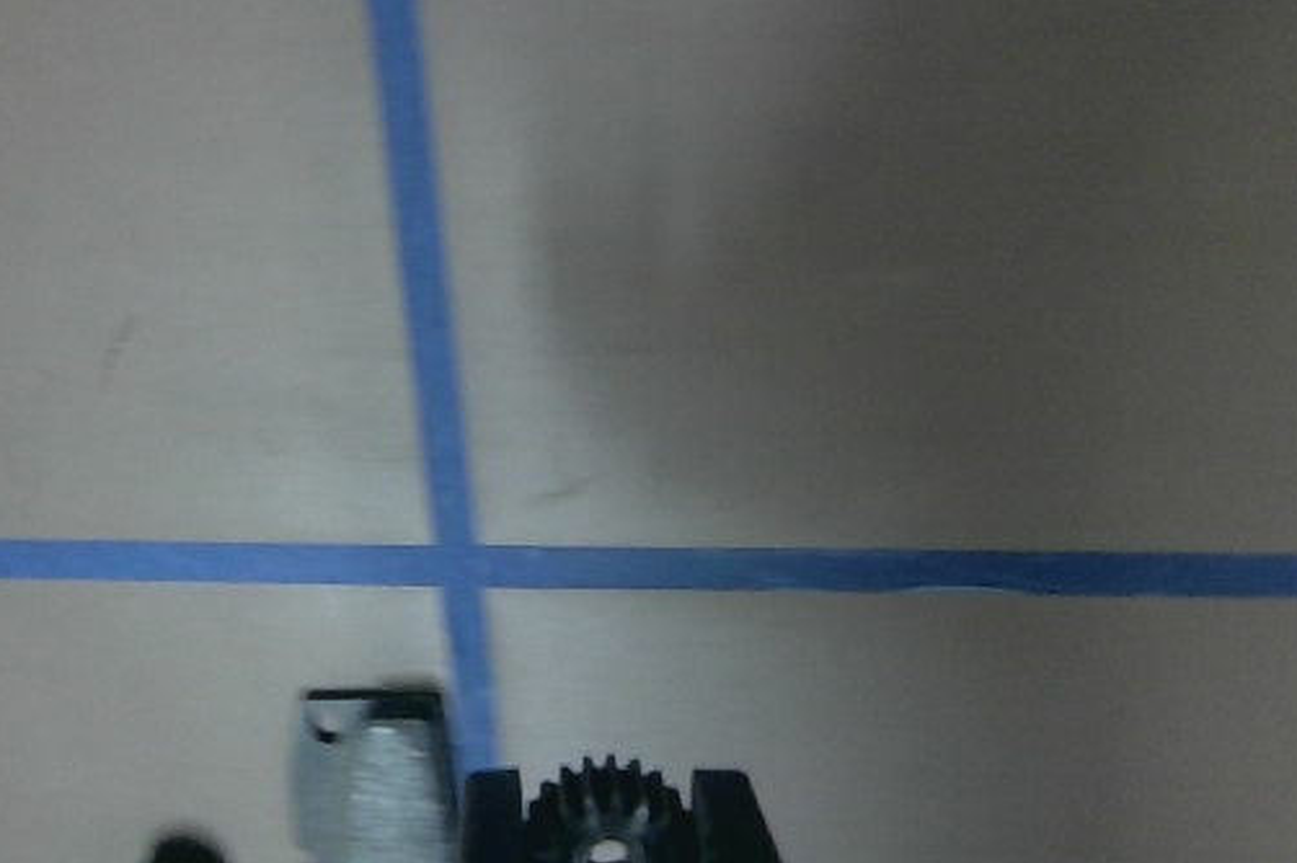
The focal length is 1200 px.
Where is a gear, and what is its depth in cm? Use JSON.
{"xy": [613, 838], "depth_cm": 14.0}
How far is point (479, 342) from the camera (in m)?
0.242
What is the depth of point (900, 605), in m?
0.251
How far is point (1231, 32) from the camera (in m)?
0.212
